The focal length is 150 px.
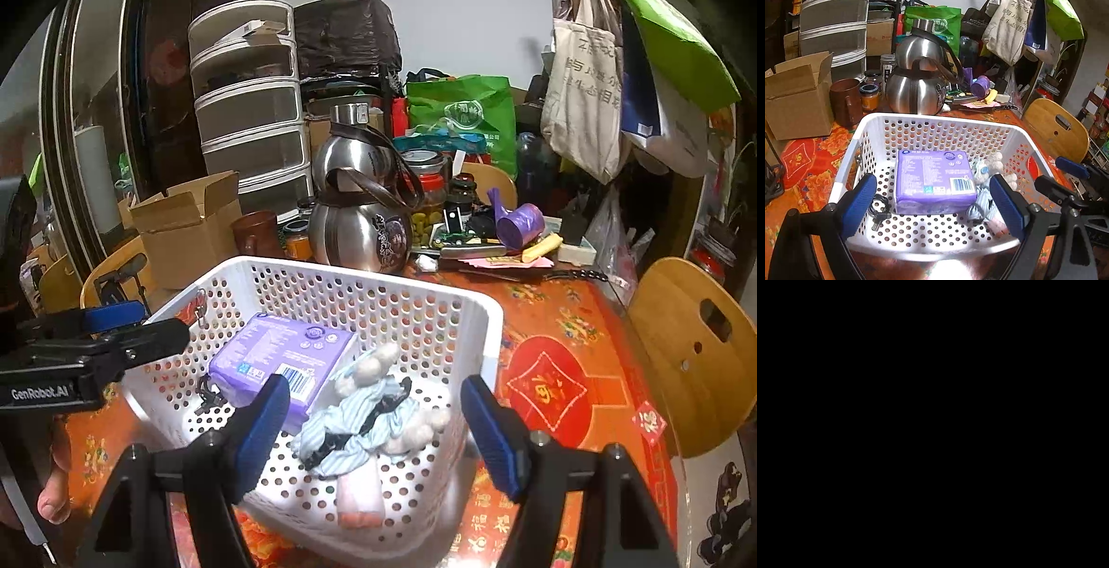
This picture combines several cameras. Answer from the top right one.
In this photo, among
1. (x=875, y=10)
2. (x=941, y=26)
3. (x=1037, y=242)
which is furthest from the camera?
(x=941, y=26)

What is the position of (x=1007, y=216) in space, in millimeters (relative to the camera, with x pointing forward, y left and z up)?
(81, -45, -49)

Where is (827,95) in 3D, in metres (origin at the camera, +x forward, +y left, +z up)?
(0.307, 0.280, 0.110)

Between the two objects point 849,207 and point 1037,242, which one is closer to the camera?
point 1037,242

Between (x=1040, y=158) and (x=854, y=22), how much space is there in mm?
558

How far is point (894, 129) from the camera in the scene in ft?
0.853

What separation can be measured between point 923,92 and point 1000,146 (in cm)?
21.2

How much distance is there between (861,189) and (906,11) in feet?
3.568

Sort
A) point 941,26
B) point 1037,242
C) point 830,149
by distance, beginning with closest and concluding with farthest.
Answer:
point 1037,242
point 830,149
point 941,26

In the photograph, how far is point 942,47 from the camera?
321 millimetres

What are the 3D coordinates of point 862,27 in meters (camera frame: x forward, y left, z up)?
(0.339, 0.229, 0.346)

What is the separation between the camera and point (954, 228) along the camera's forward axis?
0.752ft

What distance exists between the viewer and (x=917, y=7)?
0.699 m

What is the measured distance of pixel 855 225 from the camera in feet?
0.244

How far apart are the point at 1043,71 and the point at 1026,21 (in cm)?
164.6

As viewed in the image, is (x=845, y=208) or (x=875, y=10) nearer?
(x=845, y=208)

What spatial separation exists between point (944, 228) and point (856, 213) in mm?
190

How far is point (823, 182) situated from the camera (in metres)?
0.246

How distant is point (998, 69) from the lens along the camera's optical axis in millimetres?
820

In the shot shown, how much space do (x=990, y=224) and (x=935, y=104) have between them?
29.1 centimetres

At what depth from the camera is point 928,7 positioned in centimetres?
68.7

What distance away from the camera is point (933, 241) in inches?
8.16

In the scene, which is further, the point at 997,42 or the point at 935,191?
the point at 997,42
